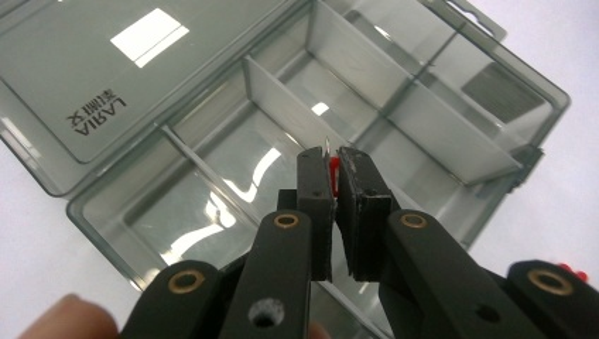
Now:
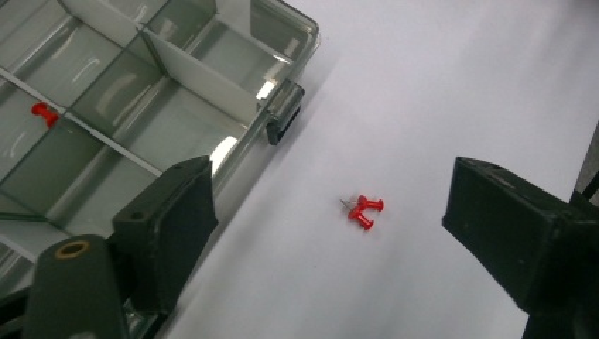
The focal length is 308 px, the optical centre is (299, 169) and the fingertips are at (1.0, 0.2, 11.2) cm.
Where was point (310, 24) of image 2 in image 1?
[559, 98]
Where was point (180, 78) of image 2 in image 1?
[400, 121]
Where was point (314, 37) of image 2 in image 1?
[561, 111]
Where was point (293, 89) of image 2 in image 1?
[535, 153]
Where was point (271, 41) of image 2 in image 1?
[496, 108]
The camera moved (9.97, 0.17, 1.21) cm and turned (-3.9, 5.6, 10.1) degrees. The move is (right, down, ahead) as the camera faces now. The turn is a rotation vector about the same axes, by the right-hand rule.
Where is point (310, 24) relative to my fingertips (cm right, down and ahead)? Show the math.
In image 1: (559, 98)
Lens distortion: small
Corrected for the turn = (559, 98) rotated by (3.9, -5.6, -10.1) degrees = (499, 41)
Parallax in x = 499 - 310 = 189 px
Pixels from centre = 499 - 299 = 200 px
Depth = (focal length · move right - pixels from centre · move ahead) / parallax = (308 · 9.97 - 200 · 1.21) / 189 = (3070.76 - 242) / 189 = 2828.76 / 189 = 15.0 cm
Right of the camera = (x - centre x) · depth / focal length = (310 - 299) · 15.0 / 308 = 0.5 cm
Down from the camera = (y - centre y) · depth / focal length = (24 - 169) · 15.0 / 308 = -7.1 cm
Offset = (right, down, depth) - fingertips = (0.5, -7.1, 15.0) - (1.0, 0.2, 11.2) = (-0.5, -7.3, 3.8) cm
Is that point where the fingertips would close? no
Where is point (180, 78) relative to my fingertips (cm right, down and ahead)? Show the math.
In image 1: (400, 121)
Lens distortion: small
Corrected for the turn = (400, 121) rotated by (3.9, -5.6, -10.1) degrees = (357, 87)
Parallax in x = 357 - 180 = 177 px
Pixels from centre = 357 - 299 = 58 px
Depth = (focal length · move right - pixels from centre · move ahead) / parallax = (308 · 9.97 - 58 · 1.21) / 177 = (3070.76 - 70.18) / 177 = 3000.58 / 177 = 17.0 cm
Right of the camera = (x - centre x) · depth / focal length = (180 - 299) · 17.0 / 308 = -6.6 cm
Down from the camera = (y - centre y) · depth / focal length = (78 - 169) · 17.0 / 308 = -5.0 cm
Offset = (right, down, depth) - fingertips = (-6.6, -5.0, 17.0) - (1.0, 0.2, 11.2) = (-7.6, -5.2, 5.8) cm
Is that point where the fingertips would close? no
